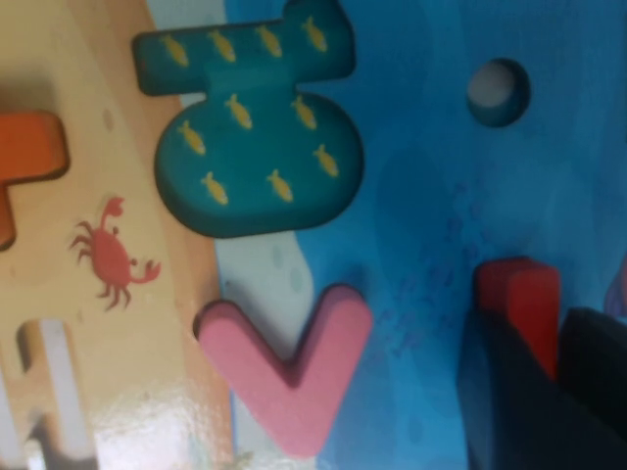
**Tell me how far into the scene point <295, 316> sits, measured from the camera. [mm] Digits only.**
125

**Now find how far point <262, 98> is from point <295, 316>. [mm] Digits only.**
45

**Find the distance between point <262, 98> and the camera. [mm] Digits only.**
117

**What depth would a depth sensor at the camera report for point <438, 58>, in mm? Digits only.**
121

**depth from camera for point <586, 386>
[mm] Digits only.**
106

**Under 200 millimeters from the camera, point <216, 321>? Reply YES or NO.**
YES

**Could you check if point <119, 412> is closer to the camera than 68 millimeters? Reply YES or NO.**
NO

